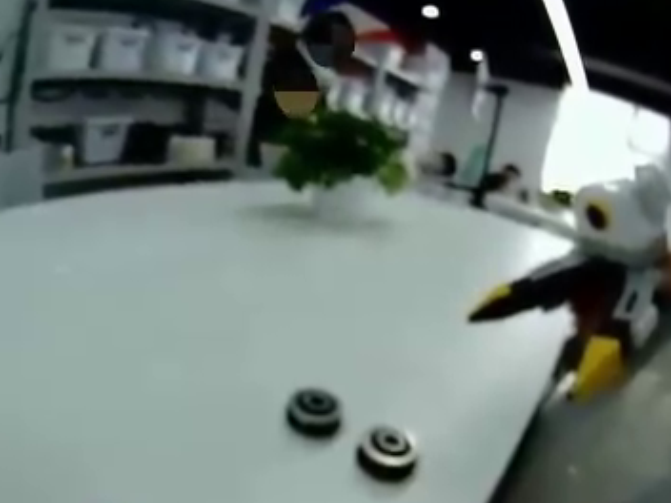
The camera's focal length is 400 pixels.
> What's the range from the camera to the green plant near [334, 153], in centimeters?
Estimated at 91.9 cm.
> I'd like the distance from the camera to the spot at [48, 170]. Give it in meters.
About 1.823 m.
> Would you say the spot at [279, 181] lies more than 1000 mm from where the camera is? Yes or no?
Yes
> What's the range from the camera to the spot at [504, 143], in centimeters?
It's 488.4 cm away.
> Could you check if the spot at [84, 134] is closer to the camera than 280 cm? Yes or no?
Yes
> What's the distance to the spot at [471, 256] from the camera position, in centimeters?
Looks like 93.5 cm.
